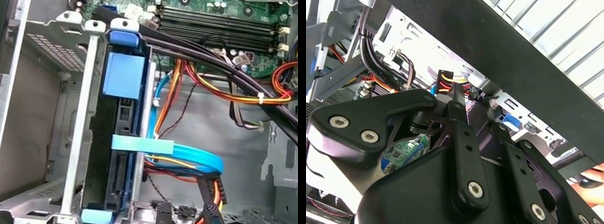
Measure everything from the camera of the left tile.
point <288, 159> to point <22, 200> depth separation ... 71 mm.
point <191, 204> to point <82, 197> depth separation ... 148 mm.
point <235, 151> to point <85, 116> depth separation ... 149 mm.
point <22, 200> to point <288, 159> straight line ... 227 mm.
3D dist point <191, 204> to point <85, 116> ... 193 mm.
depth of point <117, 96> ... 176 mm.
